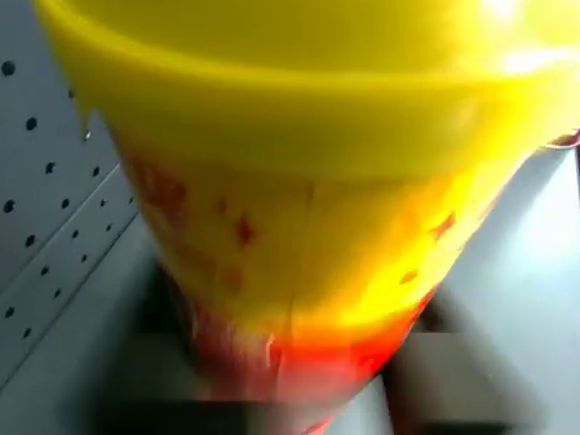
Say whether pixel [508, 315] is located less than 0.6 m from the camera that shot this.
yes
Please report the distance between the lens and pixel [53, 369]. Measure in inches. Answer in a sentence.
In this image, the depth of pixel [53, 369] is roughly 8.0 in.
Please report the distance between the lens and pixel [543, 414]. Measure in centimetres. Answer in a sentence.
From where the picture was taken, pixel [543, 414] is about 22.5 cm away.
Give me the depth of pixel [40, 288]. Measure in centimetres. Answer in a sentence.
The estimated depth of pixel [40, 288] from the camera is 19.9 cm.
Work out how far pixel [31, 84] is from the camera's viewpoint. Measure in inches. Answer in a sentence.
The z-distance from the camera to pixel [31, 84] is 6.2 in.
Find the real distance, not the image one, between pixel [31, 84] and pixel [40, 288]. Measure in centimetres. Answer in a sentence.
The Euclidean distance from pixel [31, 84] to pixel [40, 288] measures 10.0 cm.
